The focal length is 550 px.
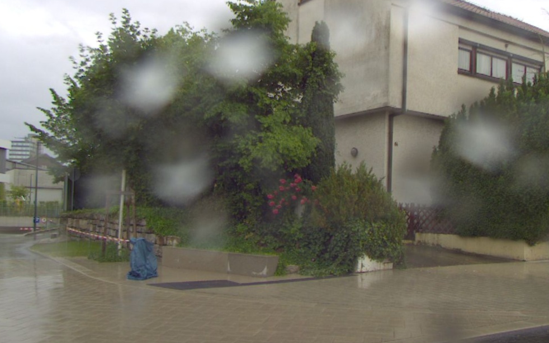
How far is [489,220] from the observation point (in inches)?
550

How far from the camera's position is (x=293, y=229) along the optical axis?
1182cm

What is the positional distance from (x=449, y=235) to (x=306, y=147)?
5186mm

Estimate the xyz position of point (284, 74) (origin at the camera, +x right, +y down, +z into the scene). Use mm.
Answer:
(232, -2244, 13326)

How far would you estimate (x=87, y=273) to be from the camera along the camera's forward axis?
33.0 feet

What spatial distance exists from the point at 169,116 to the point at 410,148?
293 inches

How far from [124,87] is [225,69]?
7.92ft

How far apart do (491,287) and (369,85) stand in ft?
20.4

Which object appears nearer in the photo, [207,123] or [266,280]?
[266,280]

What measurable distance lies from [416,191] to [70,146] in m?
14.8

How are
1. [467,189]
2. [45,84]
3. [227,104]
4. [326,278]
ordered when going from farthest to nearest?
[45,84] → [467,189] → [227,104] → [326,278]

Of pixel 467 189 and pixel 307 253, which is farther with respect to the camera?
pixel 467 189

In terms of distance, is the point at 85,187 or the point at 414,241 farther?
the point at 85,187

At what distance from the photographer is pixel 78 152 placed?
24703 millimetres

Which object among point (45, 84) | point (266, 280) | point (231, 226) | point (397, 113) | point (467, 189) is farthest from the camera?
point (45, 84)

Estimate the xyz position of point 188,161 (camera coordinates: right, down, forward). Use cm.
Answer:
(-253, -28, 1609)

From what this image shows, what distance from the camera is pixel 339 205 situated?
1098 centimetres

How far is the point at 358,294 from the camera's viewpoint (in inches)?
425

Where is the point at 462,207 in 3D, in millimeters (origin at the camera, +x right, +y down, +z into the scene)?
(4863, 915, 14402)

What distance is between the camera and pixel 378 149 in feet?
53.0

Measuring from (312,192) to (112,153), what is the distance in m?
5.14

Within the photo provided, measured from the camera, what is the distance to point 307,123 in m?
12.5

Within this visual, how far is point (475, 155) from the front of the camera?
559 inches
